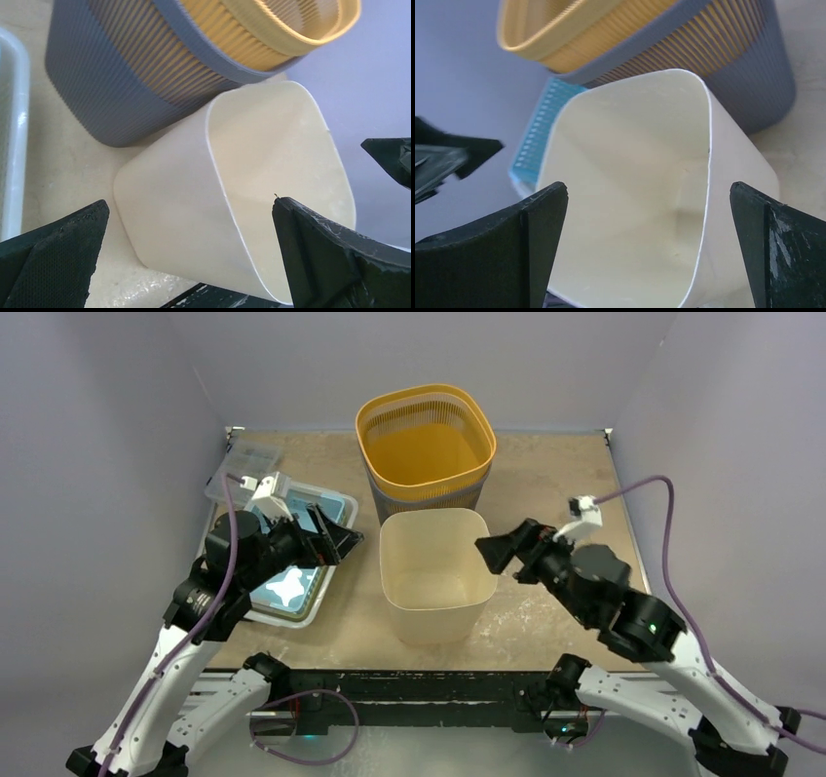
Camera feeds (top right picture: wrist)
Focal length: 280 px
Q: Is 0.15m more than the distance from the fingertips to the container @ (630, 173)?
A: no
